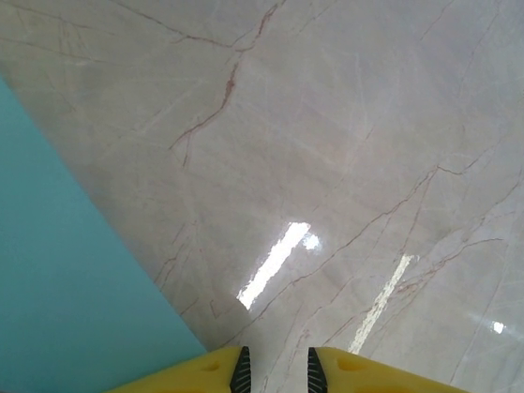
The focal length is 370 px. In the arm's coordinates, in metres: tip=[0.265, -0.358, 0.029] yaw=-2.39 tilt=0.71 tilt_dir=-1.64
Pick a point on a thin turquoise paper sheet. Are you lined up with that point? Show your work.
Thin turquoise paper sheet: pixel (55, 281)
Spot straight below the gripper: (256, 352)
Gap right in the picture ~ -0.049 m
Gap up in the picture ~ 0.025 m
Picture right, in the arm's axes = (cos(yaw), sin(yaw)) = (cos(-2.39), sin(-2.39)) = (-0.731, -0.683)
Picture up, in the arm's axes = (-sin(yaw), cos(yaw)) = (0.683, -0.731)
Move = gap right * picture right + gap up * picture up = -0.049 * (-0.731, -0.683) + 0.025 * (0.683, -0.731) = (0.053, 0.015) m
New position = tip + move = (0.265, -0.358) + (0.053, 0.015) = (0.318, -0.343) m
Length of the move = sqrt(0.053**2 + 0.015**2) = 0.055 m
Lined up (within 0.02 m)? 0.055 >= 0.02, so no
